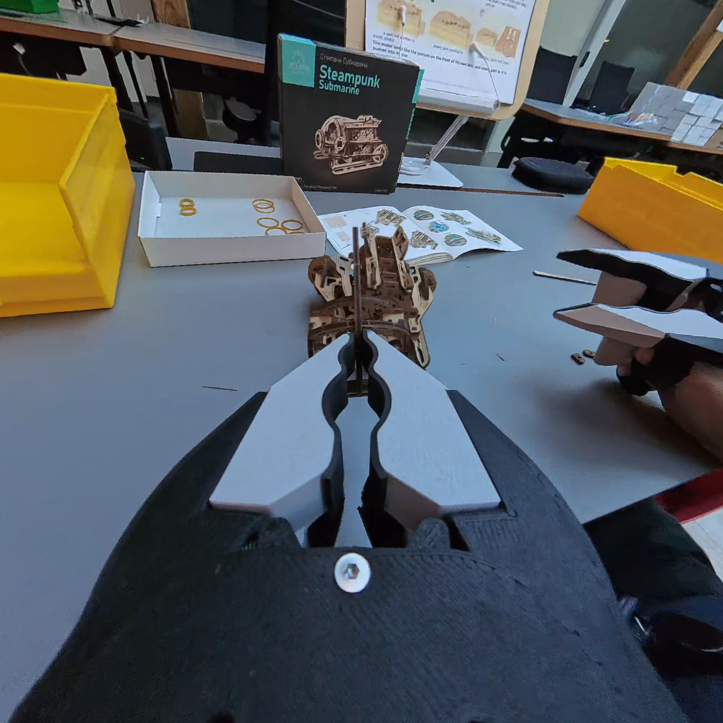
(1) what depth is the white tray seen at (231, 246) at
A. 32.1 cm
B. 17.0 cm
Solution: A.
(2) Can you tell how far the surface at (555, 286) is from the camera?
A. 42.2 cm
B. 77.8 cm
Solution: A.
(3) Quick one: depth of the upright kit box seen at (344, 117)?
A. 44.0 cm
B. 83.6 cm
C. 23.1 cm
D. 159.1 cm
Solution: A.
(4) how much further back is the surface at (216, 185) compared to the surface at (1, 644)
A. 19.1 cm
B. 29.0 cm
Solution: B.
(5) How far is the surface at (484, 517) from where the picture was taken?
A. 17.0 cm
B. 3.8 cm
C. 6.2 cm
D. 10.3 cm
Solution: C.
